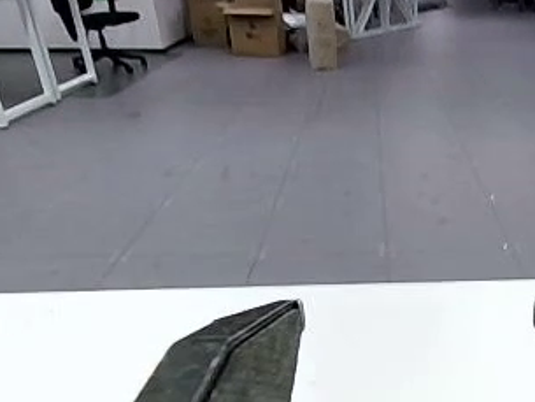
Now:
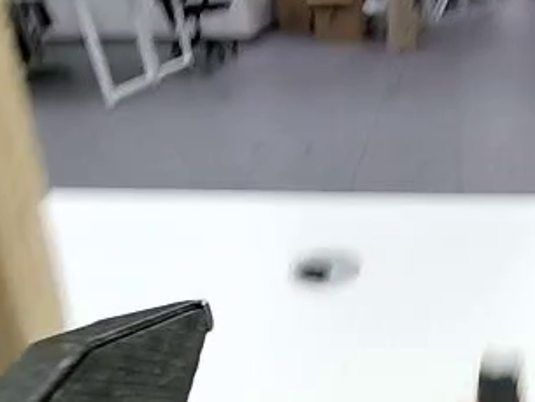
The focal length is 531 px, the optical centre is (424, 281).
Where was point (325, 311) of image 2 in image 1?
out of view
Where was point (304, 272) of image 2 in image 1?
out of view
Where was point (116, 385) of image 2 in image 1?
on the gripper
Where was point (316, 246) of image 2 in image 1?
hidden
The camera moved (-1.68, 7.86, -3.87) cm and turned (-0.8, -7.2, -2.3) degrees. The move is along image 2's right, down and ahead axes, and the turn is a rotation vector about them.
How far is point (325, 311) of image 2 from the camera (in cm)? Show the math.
In image 1: out of view, so can't triangulate
Depth ≈ 37.9 cm
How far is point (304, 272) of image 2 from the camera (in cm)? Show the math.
In image 1: out of view, so can't triangulate
Depth ≈ 42.2 cm
